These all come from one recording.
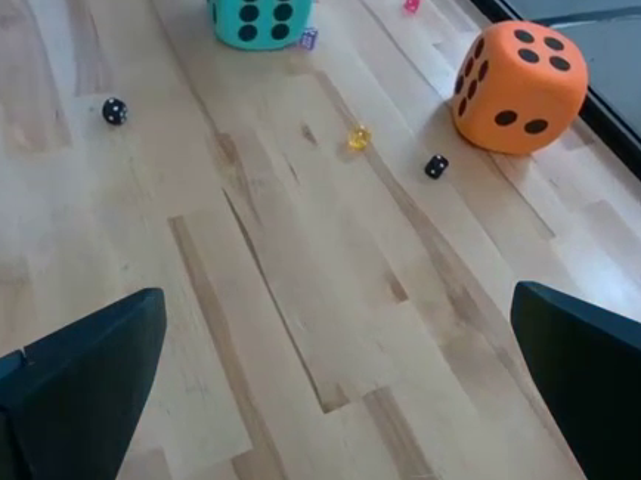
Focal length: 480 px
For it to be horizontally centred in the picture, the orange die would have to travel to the left.
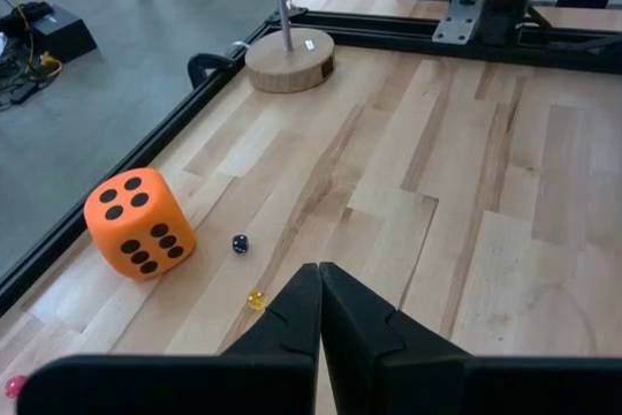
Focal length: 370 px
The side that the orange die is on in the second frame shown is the left.
